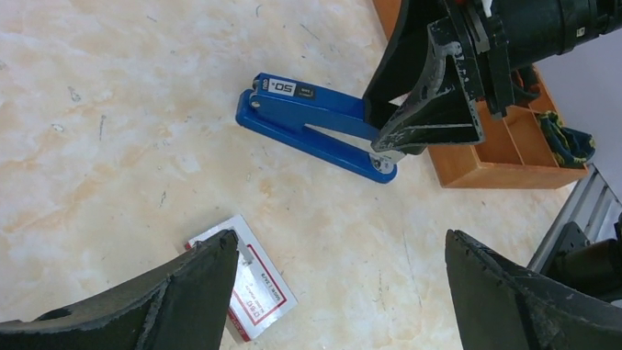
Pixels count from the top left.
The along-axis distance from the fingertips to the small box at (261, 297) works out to 1 in.
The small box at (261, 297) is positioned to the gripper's left.
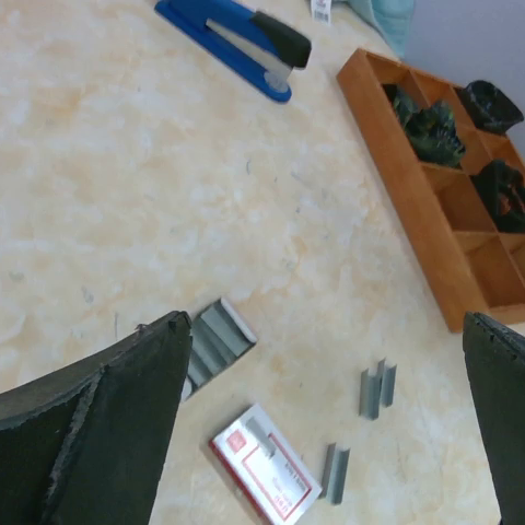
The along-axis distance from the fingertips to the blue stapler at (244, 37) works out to 15 in.
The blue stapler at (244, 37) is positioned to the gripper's left.
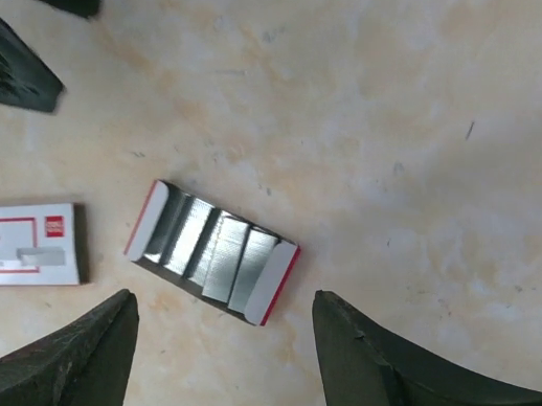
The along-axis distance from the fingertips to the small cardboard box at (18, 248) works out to 2 in.
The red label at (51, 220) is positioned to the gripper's left.
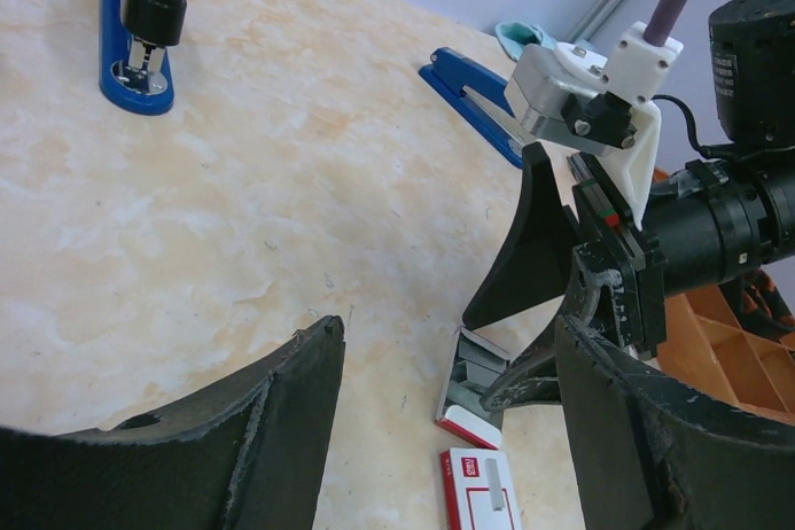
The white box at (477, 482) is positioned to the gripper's right.
